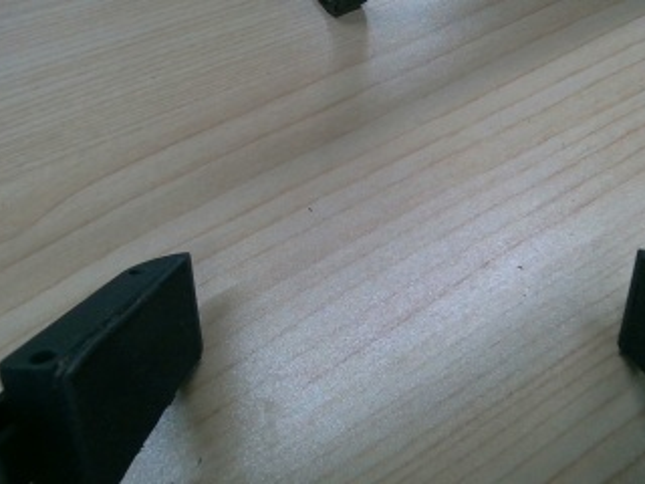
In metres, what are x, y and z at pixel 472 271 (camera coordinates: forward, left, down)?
(0.138, -0.049, 0.009)

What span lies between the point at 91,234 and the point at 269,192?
0.203 feet

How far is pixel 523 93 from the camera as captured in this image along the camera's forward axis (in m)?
0.170

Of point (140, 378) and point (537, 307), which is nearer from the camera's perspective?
point (140, 378)

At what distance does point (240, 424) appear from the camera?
0.124 metres

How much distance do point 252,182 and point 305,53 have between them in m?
0.069

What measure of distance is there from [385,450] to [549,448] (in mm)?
44

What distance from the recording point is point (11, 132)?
0.183m

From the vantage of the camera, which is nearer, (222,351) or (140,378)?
(140,378)

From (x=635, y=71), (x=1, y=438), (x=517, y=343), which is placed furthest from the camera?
(x=635, y=71)

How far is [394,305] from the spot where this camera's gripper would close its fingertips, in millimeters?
26

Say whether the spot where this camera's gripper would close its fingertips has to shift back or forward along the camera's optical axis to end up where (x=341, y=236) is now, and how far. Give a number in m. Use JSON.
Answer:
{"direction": "forward", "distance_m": 0.036}

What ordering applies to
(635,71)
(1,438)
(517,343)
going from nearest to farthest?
(1,438) < (517,343) < (635,71)

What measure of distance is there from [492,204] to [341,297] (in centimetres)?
6.2

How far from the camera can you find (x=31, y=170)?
173 millimetres

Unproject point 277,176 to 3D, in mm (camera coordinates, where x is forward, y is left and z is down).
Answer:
(162, 16, -24)

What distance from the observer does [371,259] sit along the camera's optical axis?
143mm

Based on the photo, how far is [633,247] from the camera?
0.136 metres

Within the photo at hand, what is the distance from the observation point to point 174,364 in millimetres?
90

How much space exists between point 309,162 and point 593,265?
0.342 ft

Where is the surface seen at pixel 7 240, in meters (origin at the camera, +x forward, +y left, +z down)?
(0.160, 0.108, 0.000)

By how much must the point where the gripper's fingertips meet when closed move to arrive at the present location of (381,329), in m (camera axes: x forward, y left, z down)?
(0.020, 0.002, 0.019)

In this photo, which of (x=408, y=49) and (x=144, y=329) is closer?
(x=144, y=329)

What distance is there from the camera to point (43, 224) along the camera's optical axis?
0.161m

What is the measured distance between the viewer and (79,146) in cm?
17.7

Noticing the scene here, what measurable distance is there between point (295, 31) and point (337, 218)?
101 millimetres

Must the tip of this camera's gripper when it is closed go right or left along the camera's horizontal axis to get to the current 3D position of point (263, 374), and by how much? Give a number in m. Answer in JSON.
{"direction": "left", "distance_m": 0.037}
